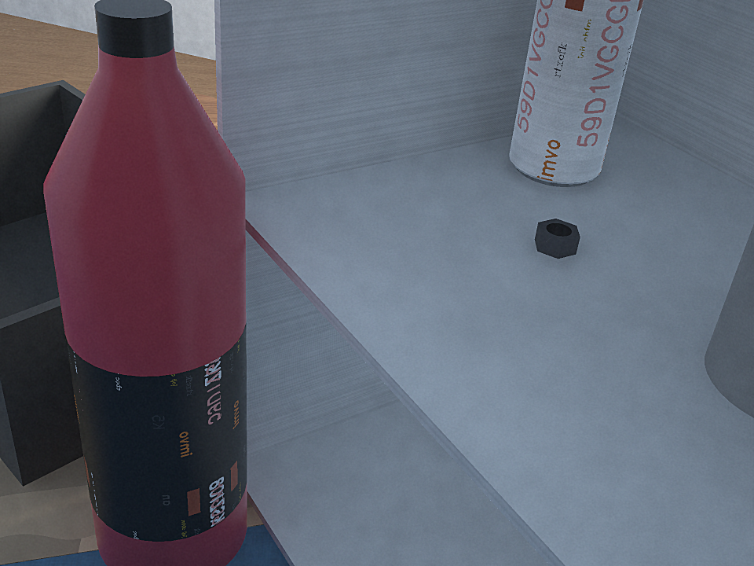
Input: need distance the spot at pixel x=107, y=499 to the nut at x=557, y=238
Measure in centimetres. Number only.
Output: 26.7
Input: need distance the bottle at x=153, y=301 to the spot at pixel x=248, y=508
Measure in centimetres. Number only.
Output: 20.9
Input: need distance the spot at pixel x=472, y=42 to the spot at pixel x=15, y=95
Measure in centimetres. Number only.
Output: 43.2
Input: need distance the spot at pixel x=241, y=424 to the spot at pixel x=448, y=508
Measure in centimetres. Number only.
Output: 15.6
